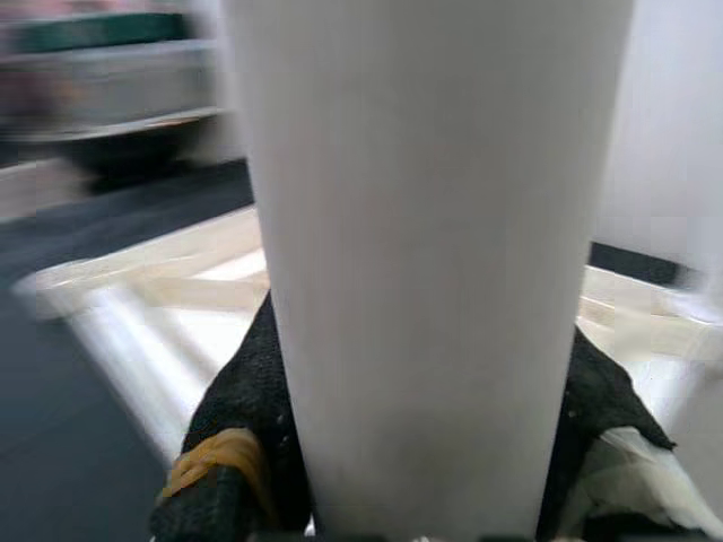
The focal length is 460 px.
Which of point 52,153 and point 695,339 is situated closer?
point 695,339

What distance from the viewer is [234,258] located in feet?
1.571

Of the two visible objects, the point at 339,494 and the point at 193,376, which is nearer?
the point at 339,494

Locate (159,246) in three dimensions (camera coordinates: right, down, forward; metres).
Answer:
(-0.222, -0.021, 0.501)

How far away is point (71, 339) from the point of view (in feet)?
1.325

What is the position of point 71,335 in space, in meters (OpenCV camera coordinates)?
(-0.261, 0.063, 0.409)

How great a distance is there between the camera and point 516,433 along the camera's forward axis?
0.056 meters

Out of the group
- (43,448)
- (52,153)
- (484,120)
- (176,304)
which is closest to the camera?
(484,120)

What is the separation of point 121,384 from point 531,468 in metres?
0.359

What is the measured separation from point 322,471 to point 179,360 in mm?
305

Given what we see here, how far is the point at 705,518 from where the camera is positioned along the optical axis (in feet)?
0.193

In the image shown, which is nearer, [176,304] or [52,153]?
[176,304]

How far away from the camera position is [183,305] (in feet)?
1.305

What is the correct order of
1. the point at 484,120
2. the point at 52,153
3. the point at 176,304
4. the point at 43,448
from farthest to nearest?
the point at 52,153 → the point at 176,304 → the point at 43,448 → the point at 484,120

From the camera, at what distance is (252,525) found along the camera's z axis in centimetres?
5.8

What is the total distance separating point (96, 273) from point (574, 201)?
504mm

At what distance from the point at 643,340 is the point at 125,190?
2.605ft

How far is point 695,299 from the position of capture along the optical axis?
345 millimetres

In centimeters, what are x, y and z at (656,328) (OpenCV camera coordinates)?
(21.6, 4.6, 33.2)

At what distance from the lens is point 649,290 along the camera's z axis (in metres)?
0.357

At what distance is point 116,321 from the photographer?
1.311 ft

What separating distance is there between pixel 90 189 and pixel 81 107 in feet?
0.501

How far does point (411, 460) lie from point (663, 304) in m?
0.365
